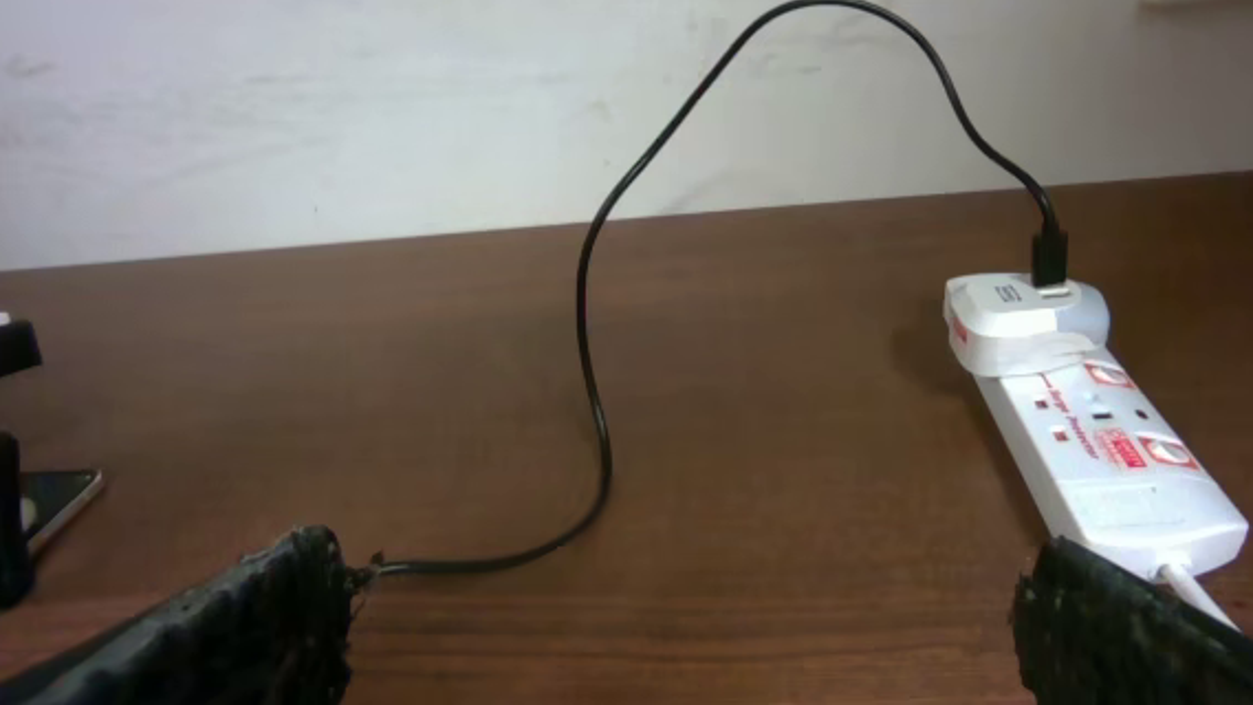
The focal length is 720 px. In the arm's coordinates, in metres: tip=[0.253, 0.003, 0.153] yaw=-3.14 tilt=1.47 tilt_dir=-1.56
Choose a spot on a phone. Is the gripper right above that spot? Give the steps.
Phone: at (60, 492)
Where the gripper would land: below the picture
Gap right in the picture ≈ -0.354 m
Gap up in the picture ≈ 0.207 m
Picture right, in the arm's axes = (cos(yaw), sin(yaw)) = (cos(-3.14), sin(-3.14)) = (-1.000, -0.002)
Picture up, in the arm's axes = (-sin(yaw), cos(yaw)) = (0.002, -1.000)
Move = gap right × picture right + gap up × picture up = -0.354 × (-1.000, -0.002) + 0.207 × (0.002, -1.000) = (0.354, -0.206) m
Goal = tip + move = (0.253, 0.003) + (0.354, -0.206) = (0.607, -0.203) m
Distance to move = √(0.354² + (-0.206)²) = 0.410 m
Lined up (within 0.02 m)? 0.410 ≥ 0.02, so no
